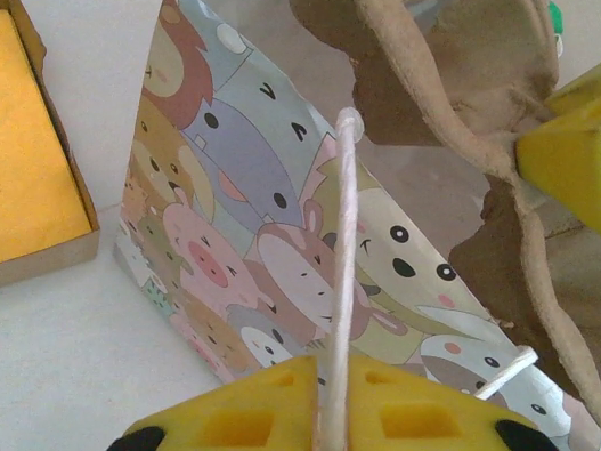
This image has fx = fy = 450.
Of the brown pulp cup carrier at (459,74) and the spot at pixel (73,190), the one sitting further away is the spot at pixel (73,190).
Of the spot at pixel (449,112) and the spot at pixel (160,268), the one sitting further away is the spot at pixel (160,268).
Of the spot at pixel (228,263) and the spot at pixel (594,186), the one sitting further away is the spot at pixel (228,263).
